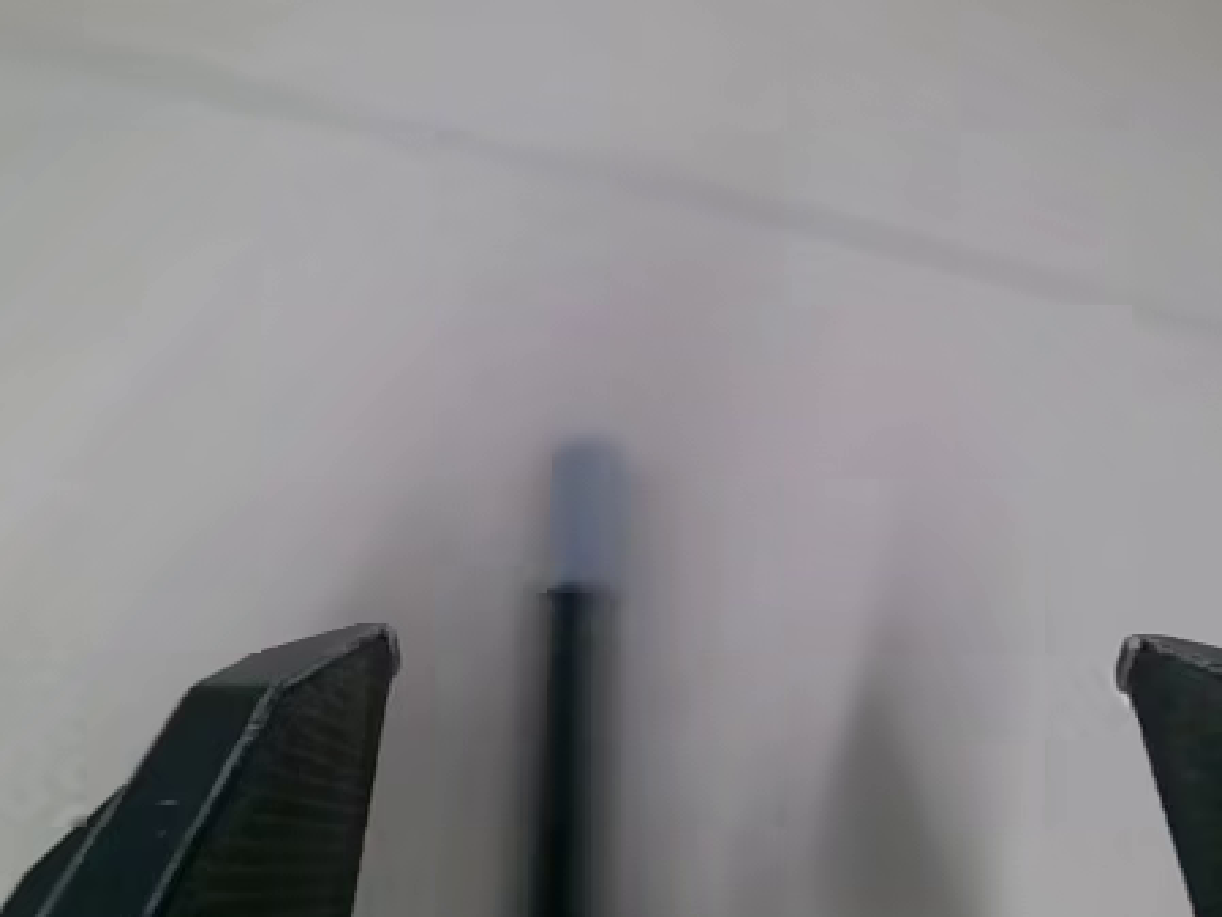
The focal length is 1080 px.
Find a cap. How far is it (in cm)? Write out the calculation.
Location: (586, 510)
Edge pixels: (552, 514), (625, 517)
Size in pixels = sqrt((625 - 552)^2 + (517 - 514)^2) = 73 px
Actual size ≈ 1.1 cm
Depth = focal length * actual size / size in pixels = 1080 * 1.1 / 73 = 16.3 cm
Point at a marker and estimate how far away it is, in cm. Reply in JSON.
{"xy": [553, 882], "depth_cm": 12.3}
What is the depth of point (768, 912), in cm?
12.7
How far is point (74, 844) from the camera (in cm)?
6.4
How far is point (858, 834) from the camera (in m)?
0.135
